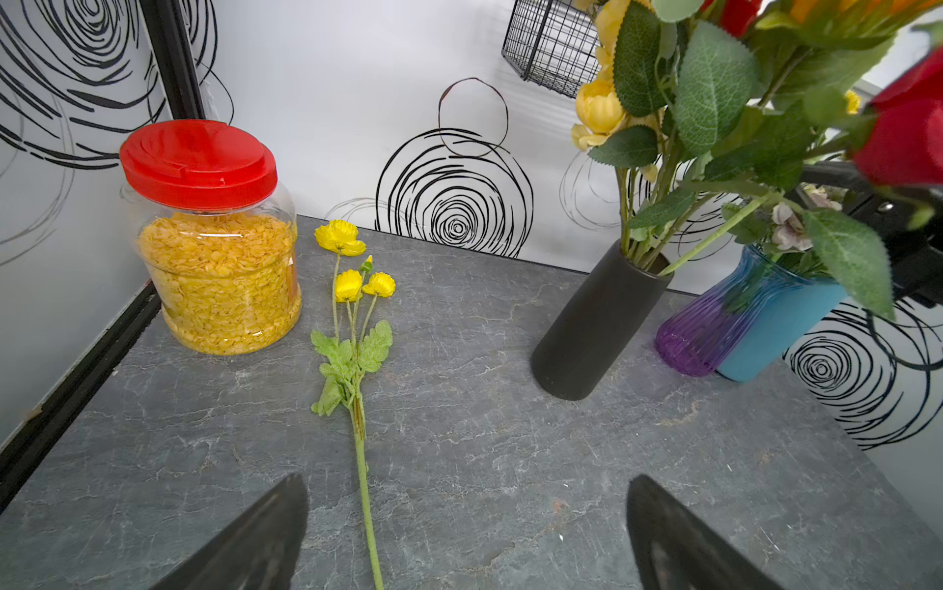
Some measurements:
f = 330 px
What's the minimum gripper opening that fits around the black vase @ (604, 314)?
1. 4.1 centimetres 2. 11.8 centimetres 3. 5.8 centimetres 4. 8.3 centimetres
4
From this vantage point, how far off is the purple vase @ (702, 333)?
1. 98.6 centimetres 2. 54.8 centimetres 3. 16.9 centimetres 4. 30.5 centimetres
2
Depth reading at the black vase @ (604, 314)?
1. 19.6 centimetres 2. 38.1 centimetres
2
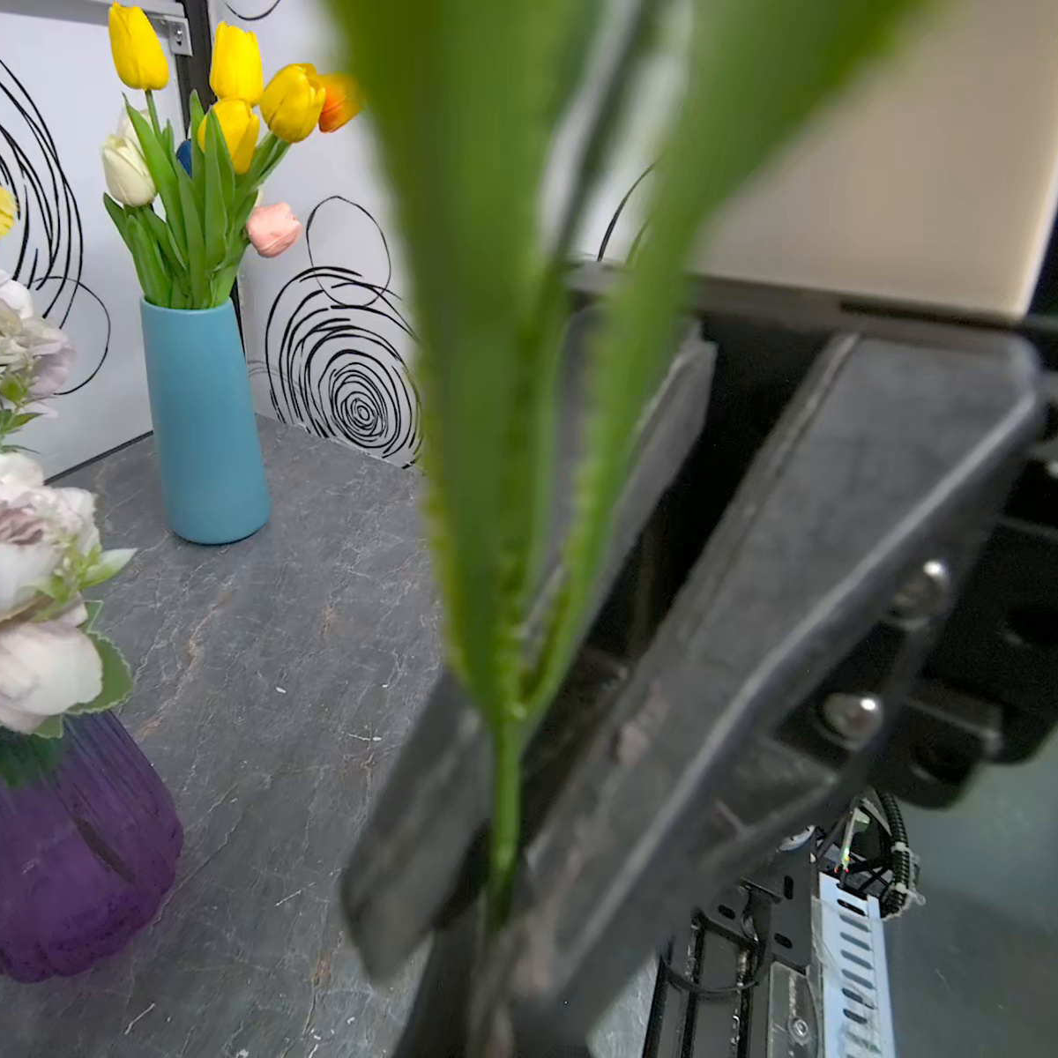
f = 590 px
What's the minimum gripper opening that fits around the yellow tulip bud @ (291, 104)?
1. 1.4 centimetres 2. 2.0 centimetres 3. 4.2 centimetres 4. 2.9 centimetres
3
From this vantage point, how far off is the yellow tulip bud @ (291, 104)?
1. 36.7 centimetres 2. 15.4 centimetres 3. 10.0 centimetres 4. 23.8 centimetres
1
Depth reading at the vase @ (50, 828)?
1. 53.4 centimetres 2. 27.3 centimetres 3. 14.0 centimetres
2
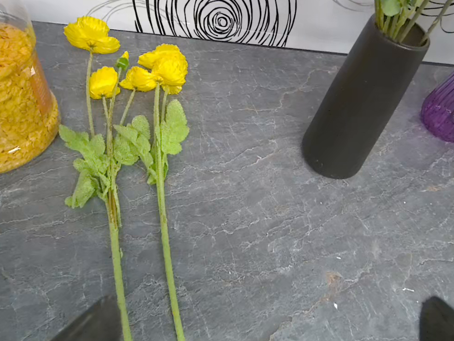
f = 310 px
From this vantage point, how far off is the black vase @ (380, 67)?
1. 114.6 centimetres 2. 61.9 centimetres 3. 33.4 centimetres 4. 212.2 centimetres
3
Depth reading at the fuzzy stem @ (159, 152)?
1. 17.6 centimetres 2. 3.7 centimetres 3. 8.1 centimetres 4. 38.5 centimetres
4
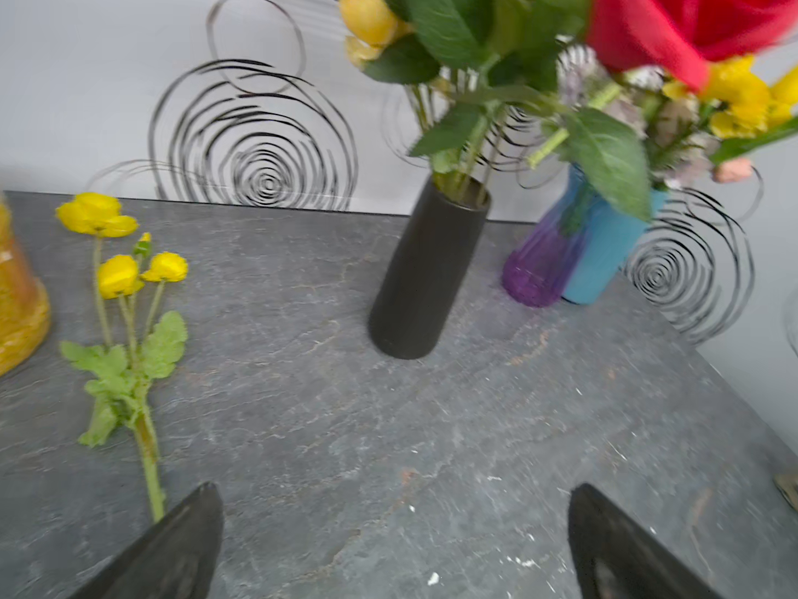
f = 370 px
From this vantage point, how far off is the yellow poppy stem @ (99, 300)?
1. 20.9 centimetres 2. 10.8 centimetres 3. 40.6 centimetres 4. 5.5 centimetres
3
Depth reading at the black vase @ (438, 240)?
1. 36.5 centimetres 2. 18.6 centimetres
1
